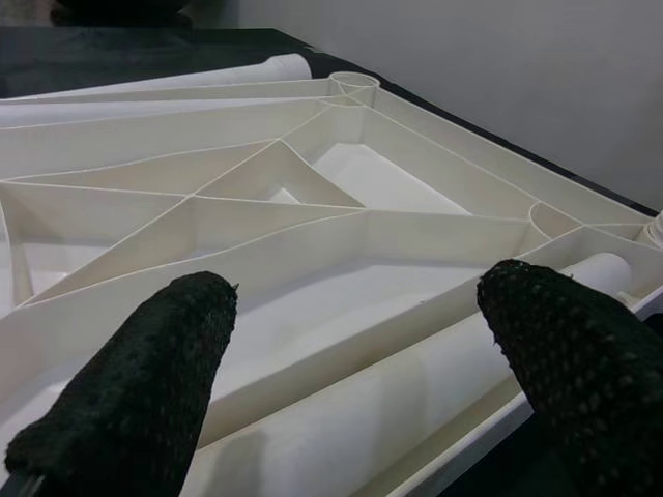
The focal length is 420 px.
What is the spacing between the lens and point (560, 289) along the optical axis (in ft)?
0.256

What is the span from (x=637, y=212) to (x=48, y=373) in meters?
0.332

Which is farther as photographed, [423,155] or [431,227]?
[423,155]

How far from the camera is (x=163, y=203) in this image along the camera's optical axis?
21.8 cm

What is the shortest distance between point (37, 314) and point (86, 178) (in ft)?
0.376

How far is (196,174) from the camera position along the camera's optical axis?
0.271m

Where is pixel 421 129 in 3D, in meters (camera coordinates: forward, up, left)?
(0.380, 0.106, -0.075)

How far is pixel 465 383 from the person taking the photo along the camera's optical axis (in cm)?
14.8

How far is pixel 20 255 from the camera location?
0.667 feet

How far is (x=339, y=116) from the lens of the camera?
370 millimetres

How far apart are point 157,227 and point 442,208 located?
19.6 cm

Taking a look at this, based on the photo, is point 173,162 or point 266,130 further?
point 266,130

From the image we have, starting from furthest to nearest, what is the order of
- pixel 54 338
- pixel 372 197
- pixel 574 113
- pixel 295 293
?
pixel 574 113 > pixel 372 197 > pixel 295 293 > pixel 54 338

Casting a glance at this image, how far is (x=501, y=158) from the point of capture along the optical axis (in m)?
0.335

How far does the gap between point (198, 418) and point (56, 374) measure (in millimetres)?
108

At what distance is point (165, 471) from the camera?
0.066 meters

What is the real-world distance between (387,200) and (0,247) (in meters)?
0.223

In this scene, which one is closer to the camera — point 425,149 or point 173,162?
point 173,162

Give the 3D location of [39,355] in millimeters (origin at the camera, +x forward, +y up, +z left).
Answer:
(152, -38, 107)

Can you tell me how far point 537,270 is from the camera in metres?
0.088

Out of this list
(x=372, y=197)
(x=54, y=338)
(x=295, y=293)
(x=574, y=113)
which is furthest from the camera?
(x=574, y=113)

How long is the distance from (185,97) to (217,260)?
178 millimetres

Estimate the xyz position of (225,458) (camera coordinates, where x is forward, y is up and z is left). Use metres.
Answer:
(0.113, -0.056, 0.030)
